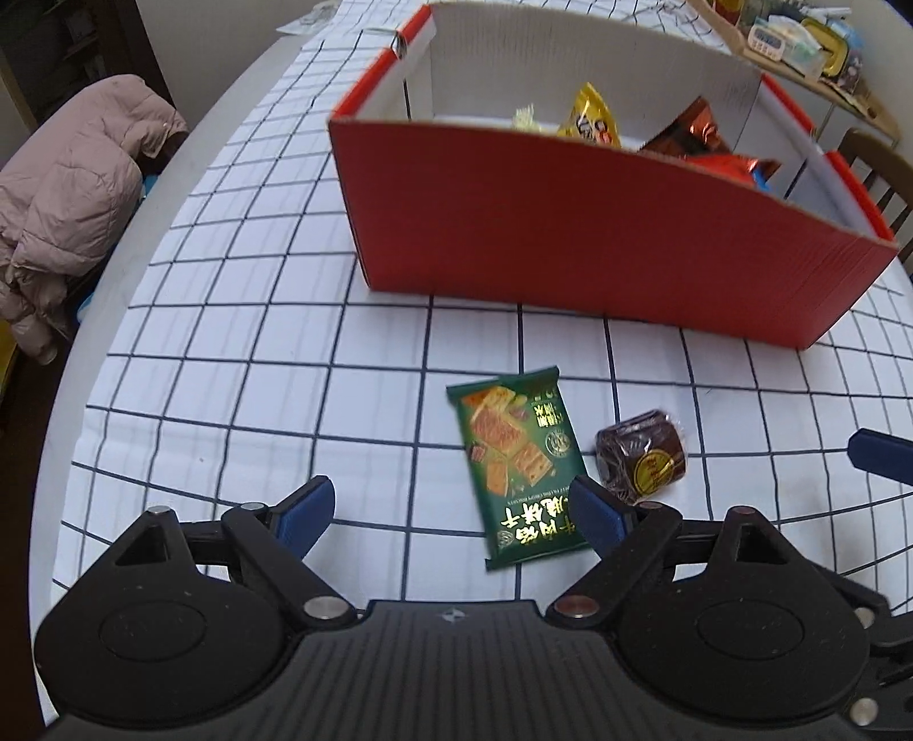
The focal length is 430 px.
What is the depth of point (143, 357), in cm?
21.3
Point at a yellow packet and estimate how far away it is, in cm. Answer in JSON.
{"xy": [591, 122], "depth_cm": 23.5}
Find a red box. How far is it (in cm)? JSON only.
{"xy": [457, 207], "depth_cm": 16.4}
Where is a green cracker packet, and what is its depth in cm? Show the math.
Location: (514, 426)
Endpoints: (471, 477), (579, 453)
Apparent span = √((579 - 471)² + (477 - 453)²) = 111 px
Real span ≈ 4.7 cm
Distance = focal length · real span / apparent span = 430 · 4.7 / 111 = 18.2 cm
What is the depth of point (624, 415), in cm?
19.4
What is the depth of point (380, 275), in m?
0.214
